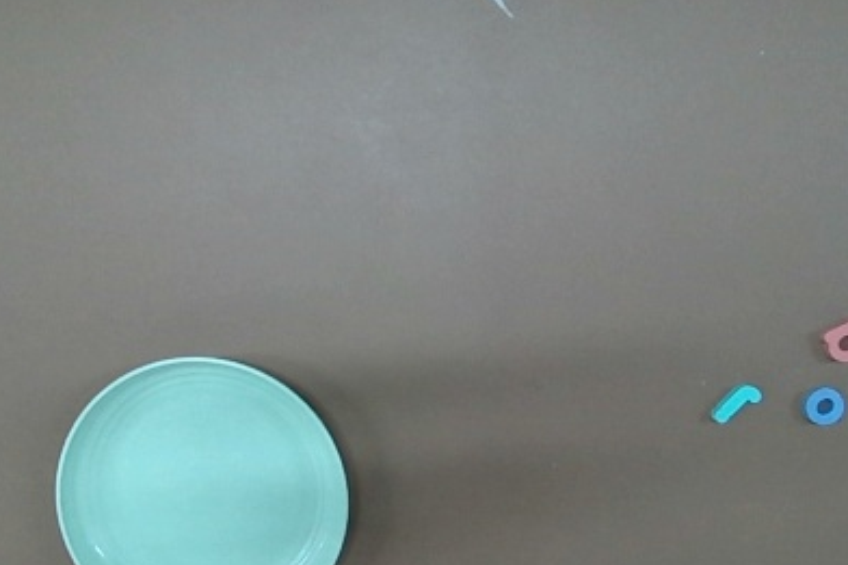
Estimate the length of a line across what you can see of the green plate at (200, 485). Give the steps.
True span: about 19.7 cm
Edge pixels: (57, 498), (347, 498)
Span in the image = 347 - 57 = 290 px
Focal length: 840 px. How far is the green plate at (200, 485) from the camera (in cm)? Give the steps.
Depth = focal length * true span / span in the image = 840 * 19.7 / 290 = 57.1 cm
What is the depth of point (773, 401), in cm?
55.6
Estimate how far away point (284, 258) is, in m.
0.562
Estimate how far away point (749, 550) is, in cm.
57.1
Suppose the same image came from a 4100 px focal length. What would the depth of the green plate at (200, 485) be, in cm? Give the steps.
Depth = focal length * true span / span in the image = 4100 * 19.7 / 290 = 278.5 cm
